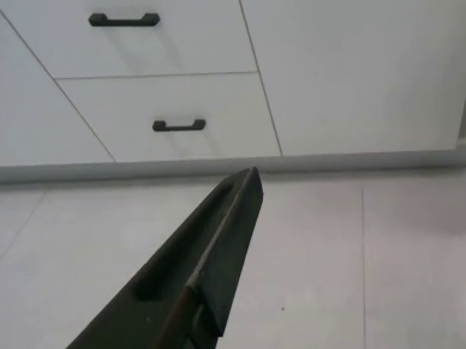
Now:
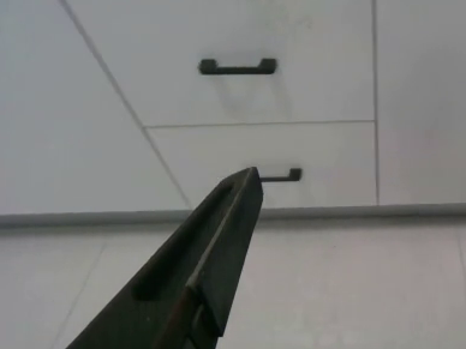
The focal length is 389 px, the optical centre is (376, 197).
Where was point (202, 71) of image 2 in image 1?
[92, 23]
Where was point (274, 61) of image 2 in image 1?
[156, 15]
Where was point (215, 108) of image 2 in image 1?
[114, 60]
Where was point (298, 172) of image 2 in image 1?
[202, 122]
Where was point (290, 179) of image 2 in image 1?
[194, 128]
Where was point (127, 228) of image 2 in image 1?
[64, 185]
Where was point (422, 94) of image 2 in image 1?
[291, 44]
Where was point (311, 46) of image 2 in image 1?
[183, 0]
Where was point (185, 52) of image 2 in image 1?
[76, 6]
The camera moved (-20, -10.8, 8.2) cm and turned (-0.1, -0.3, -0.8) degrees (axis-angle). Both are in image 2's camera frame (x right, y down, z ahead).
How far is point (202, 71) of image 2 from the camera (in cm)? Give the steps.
Same point in image 1: (92, 23)
Lens distortion: too large to triangulate
Estimated depth: about 49.5 cm
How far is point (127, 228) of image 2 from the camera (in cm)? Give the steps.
Same point in image 1: (64, 185)
Lens distortion: too large to triangulate
Estimated depth: about 83.0 cm
